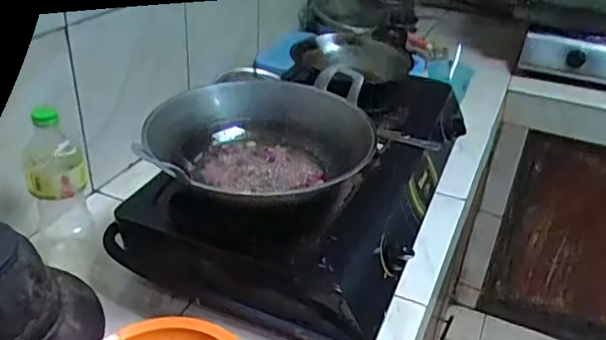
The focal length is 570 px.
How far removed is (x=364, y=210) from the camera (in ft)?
2.63

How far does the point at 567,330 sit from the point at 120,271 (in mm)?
1436

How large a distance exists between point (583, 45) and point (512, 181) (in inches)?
15.93

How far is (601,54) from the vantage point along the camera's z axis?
1.51 meters

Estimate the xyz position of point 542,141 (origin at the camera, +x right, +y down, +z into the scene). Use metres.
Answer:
(0.653, -0.078, 1.551)

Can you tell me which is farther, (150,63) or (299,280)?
(150,63)

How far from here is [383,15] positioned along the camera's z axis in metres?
1.51

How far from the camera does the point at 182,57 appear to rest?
1.09m

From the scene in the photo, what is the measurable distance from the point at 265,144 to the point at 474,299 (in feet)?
4.08

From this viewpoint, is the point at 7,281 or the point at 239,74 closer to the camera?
the point at 7,281

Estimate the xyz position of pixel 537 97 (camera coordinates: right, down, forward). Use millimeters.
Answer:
(635, -196, 1540)

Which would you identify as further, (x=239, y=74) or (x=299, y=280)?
(x=239, y=74)

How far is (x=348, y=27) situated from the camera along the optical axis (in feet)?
5.02

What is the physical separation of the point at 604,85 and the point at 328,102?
40.93 inches

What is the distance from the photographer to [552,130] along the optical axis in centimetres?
156.0

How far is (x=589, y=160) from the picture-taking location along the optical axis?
1.50 meters

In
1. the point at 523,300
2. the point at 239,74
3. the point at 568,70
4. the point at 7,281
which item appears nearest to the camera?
the point at 7,281

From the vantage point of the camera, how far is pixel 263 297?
718 millimetres

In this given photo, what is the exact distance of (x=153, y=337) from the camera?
0.69 metres

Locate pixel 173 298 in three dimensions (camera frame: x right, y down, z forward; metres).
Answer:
(-0.173, 0.172, 0.759)

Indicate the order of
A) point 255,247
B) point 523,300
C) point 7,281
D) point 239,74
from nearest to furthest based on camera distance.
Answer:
point 7,281 → point 255,247 → point 239,74 → point 523,300

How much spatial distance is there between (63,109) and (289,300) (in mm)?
458

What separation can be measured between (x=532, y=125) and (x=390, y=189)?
2.733 ft
